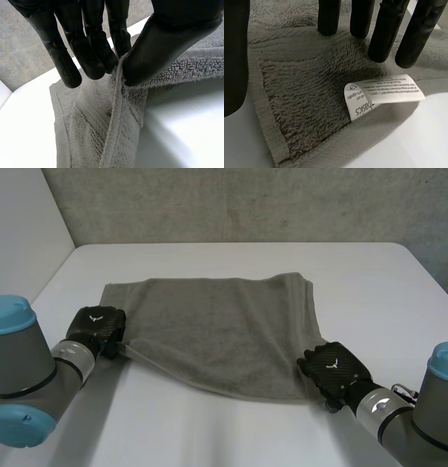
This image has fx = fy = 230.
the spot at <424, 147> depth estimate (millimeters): 199
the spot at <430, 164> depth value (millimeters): 190
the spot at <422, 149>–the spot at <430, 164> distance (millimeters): 13
